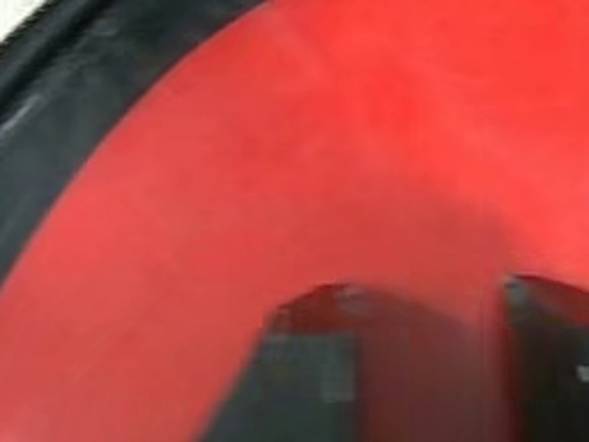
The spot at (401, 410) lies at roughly 9.6cm from the camera.
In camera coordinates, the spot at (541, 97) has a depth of 11.3cm.
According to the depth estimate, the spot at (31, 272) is 9.8cm from the camera.
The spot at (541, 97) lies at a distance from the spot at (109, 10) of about 5.5cm.
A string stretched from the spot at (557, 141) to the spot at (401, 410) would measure 4.0cm.
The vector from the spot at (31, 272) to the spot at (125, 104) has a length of 2.3cm.
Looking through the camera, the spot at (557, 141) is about 11.1cm away.
